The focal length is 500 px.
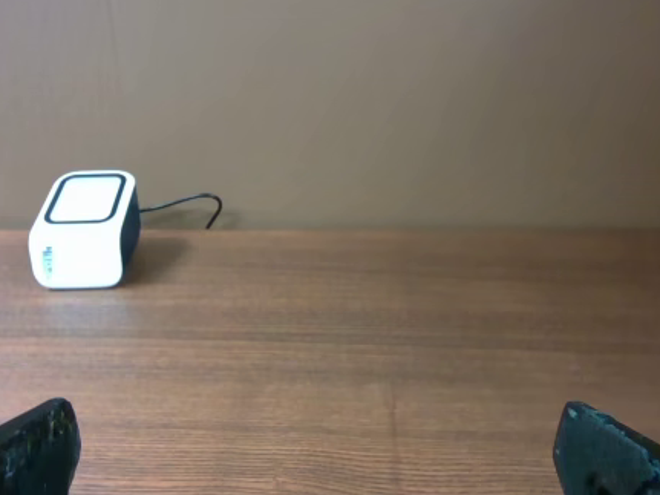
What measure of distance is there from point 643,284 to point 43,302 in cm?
59.7

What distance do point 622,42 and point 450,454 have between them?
0.49 metres

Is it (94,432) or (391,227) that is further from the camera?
(391,227)

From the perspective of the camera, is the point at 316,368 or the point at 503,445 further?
the point at 316,368

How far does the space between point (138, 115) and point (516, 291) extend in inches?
18.25

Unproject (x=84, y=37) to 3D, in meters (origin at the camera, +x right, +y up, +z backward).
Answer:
(-0.272, 0.233, -0.538)

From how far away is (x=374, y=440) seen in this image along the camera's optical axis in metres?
0.33

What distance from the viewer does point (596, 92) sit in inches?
22.59

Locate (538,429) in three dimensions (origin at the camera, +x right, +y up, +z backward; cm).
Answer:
(13.9, -12.2, -33.5)

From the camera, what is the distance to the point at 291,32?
54.0 cm

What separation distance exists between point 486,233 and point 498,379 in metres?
0.27

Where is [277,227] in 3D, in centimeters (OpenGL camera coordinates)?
(-6.8, 2.6, -64.4)

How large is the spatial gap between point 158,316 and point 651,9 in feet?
1.97

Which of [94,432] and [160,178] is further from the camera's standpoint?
[160,178]

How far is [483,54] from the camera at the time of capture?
55.4cm

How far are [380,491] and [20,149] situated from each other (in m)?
0.57

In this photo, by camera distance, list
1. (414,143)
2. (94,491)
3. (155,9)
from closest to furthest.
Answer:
(94,491) → (155,9) → (414,143)

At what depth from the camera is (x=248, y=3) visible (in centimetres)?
52.6

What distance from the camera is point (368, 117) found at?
1.911ft

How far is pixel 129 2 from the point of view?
0.52 meters

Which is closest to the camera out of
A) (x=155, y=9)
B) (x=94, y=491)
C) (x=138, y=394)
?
(x=94, y=491)

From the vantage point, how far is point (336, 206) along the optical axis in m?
0.63

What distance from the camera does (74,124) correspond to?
581 millimetres
